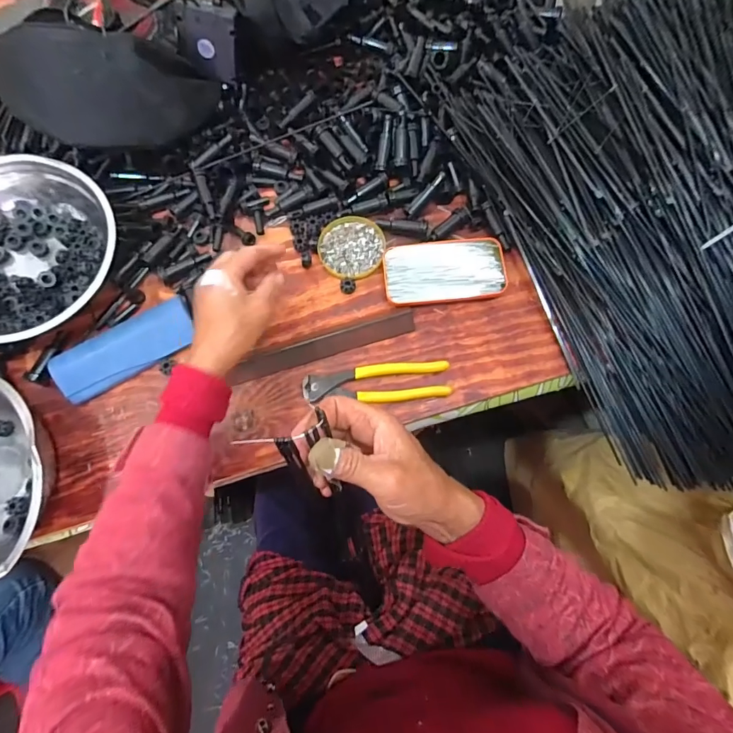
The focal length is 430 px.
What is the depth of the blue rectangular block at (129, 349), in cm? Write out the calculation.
Edges: (57, 387), (191, 316)
Actual size parallel to the image plane ≈ 17.5 cm
Size in pixels = √((191 − 57)² + (387 − 316)²) = 152 px
Depth = focal length × actual size ÷ size in pixels = 430 × 17.5 ÷ 152 = 49.5 cm
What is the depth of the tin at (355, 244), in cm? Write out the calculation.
Edges: (317, 248), (386, 248)
Actual size parallel to the image plane ≈ 8.7 cm
Size in pixels = 386 − 317 = 69 px
Depth = focal length × actual size ÷ size in pixels = 430 × 8.7 ÷ 69 = 54.2 cm
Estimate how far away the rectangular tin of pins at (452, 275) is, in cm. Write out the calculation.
Edges: (383, 276), (505, 264)
Actual size parallel to the image plane ≈ 14.9 cm
Size in pixels = √((505 − 383)² + (276 − 264)²) = 123 px
Depth = focal length × actual size ÷ size in pixels = 430 × 14.9 ÷ 123 = 52.1 cm
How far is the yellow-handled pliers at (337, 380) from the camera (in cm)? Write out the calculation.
Edges: (303, 398), (450, 388)
Actual size parallel to the image plane ≈ 16.8 cm
Size in pixels = √((450 − 303)² + (398 − 388)²) = 147 px
Depth = focal length × actual size ÷ size in pixels = 430 × 16.8 ÷ 147 = 49.1 cm
